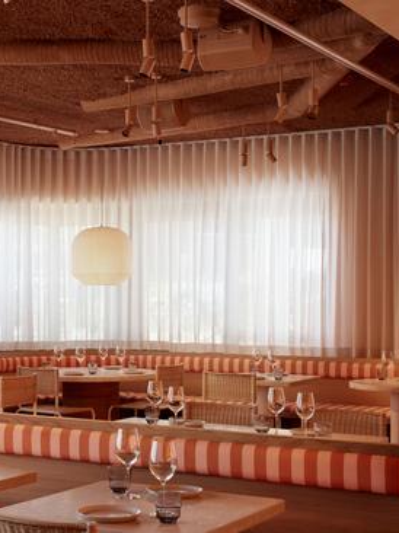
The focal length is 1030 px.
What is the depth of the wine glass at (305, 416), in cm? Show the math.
Opposite edges: (305, 392), (305, 435)
Actual size ≈ 23.2 cm
Apparent size = 435 - 392 = 43 px
Depth = focal length × actual size / apparent size = 1030 × 23.2 / 43 = 555.7 cm
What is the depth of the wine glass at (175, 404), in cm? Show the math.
Opposite edges: (175, 387), (175, 423)
Actual size ≈ 22.0 cm
Apparent size = 423 - 387 = 36 px
Depth = focal length × actual size / apparent size = 1030 × 22.0 / 36 = 629.4 cm
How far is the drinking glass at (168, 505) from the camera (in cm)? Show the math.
Opposite edges: (168, 490), (168, 524)
Actual size ≈ 12.1 cm
Apparent size = 524 - 490 = 34 px
Depth = focal length × actual size / apparent size = 1030 × 12.1 / 34 = 366.6 cm
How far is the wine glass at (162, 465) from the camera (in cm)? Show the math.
Opposite edges: (162, 436), (162, 488)
Actual size ≈ 19.7 cm
Apparent size = 488 - 436 = 52 px
Depth = focal length × actual size / apparent size = 1030 × 19.7 / 52 = 390.2 cm
